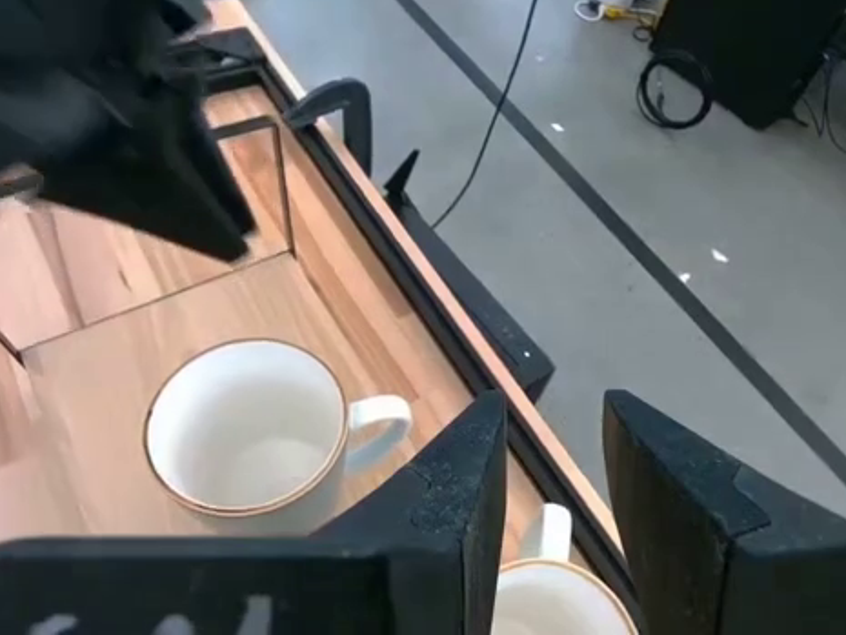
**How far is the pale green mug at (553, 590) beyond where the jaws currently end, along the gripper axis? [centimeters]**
11.9 centimetres

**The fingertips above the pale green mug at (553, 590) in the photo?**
yes

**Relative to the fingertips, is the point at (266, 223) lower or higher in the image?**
higher

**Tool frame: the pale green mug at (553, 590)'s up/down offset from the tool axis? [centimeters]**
down: 16.5 centimetres

